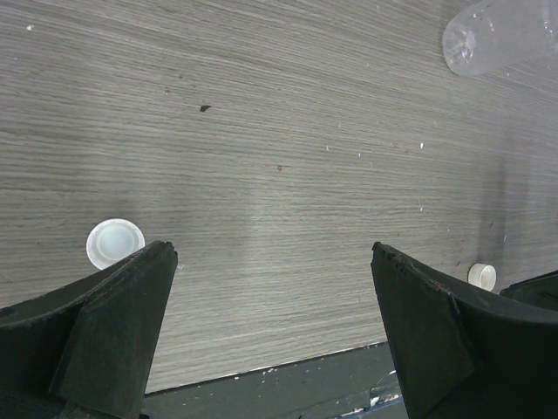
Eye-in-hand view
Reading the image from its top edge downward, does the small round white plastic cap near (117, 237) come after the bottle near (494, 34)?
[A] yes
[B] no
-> A
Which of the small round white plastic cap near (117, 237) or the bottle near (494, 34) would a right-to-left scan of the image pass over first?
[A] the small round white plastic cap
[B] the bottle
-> B
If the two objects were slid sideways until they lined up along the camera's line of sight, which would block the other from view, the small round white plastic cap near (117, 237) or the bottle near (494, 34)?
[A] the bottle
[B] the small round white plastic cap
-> B
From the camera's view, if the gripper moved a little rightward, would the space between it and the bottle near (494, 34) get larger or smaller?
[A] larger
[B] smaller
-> B
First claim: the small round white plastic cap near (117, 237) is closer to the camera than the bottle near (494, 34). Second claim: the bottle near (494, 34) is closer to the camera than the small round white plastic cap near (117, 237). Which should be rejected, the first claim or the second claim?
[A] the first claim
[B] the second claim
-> B
